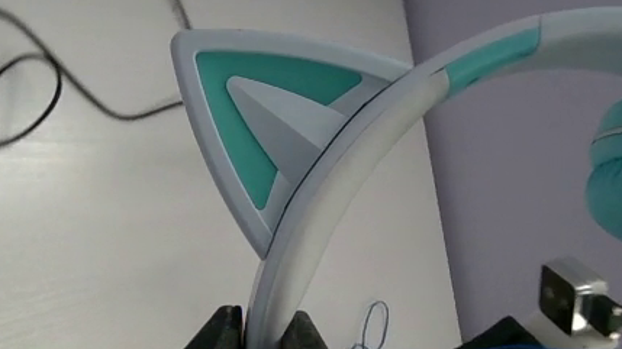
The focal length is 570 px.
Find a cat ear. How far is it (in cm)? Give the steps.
Pixel: (270, 97)
Edges: (176, 38), (321, 151)
Apparent span = sqrt((321 - 176)^2 + (151 - 38)^2) = 184 px
Real span ≈ 4.1 cm
Depth = focal length * real span / apparent span = 570 * 4.1 / 184 = 12.7 cm
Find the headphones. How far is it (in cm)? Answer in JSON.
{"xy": [296, 118], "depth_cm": 12.3}
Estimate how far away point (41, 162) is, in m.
0.402
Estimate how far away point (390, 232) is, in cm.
74.8
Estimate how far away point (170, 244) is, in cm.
47.9
